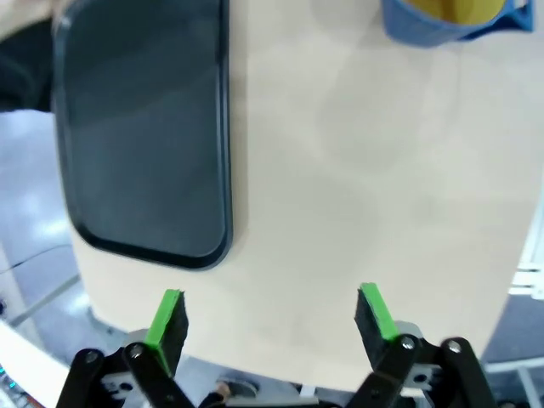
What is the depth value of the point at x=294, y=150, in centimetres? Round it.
27 cm.
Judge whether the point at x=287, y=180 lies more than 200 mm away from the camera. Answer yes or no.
Yes.
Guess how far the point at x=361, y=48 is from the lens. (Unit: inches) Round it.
9 in.
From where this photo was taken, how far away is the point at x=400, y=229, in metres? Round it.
0.27 m.
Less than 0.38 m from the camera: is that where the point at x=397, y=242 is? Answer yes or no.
Yes.
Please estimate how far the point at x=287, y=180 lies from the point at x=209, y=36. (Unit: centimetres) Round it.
16 cm.
